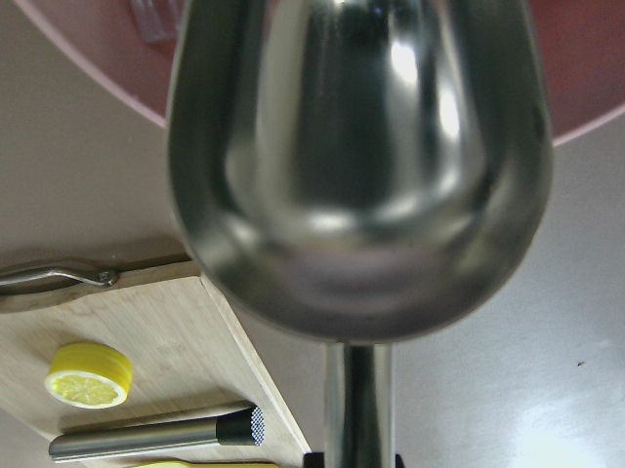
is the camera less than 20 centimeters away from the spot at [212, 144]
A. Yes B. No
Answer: A
